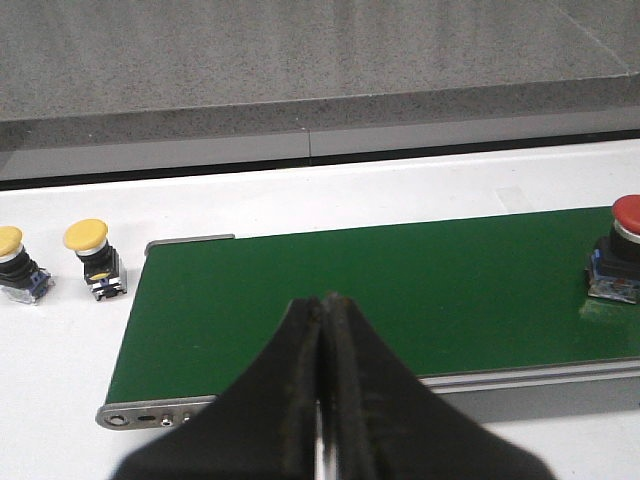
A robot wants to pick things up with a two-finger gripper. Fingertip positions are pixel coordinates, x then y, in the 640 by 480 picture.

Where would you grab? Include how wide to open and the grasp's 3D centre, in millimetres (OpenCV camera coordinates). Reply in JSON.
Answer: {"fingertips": [[64, 270], [128, 242]], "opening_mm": 59, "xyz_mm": [-207, 36, 458]}

